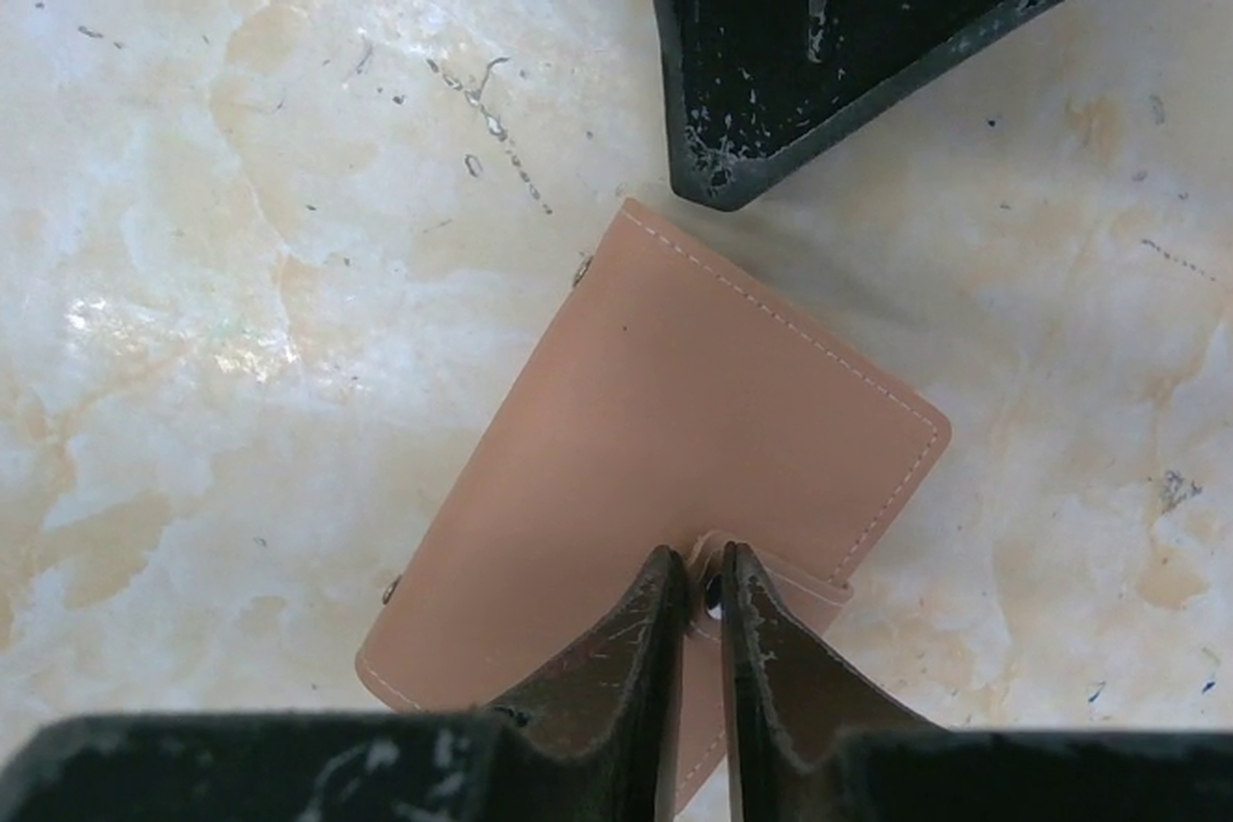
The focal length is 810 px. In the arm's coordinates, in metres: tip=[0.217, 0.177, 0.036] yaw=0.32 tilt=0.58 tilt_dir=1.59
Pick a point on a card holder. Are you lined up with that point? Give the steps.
Card holder: at (694, 423)
Going straight down, the gripper lands at: (683, 509)
Gap right in the picture: about -0.001 m
Gap up in the picture: about 0.026 m
Picture right, in the arm's axes = (cos(yaw), sin(yaw)) = (cos(0.32), sin(0.32)) = (0.949, 0.315)
Picture up, in the arm's axes = (-sin(yaw), cos(yaw)) = (-0.315, 0.949)
Move = gap right * picture right + gap up * picture up = -0.001 * (0.949, 0.315) + 0.026 * (-0.315, 0.949) = (-0.009, 0.024) m
Goal = tip + move = (0.217, 0.177) + (-0.009, 0.024) = (0.208, 0.201) m
Distance to move = sqrt((-0.009)^2 + 0.024^2) = 0.026 m
Lined up (within 0.02 m)? 0.026 >= 0.02, so no
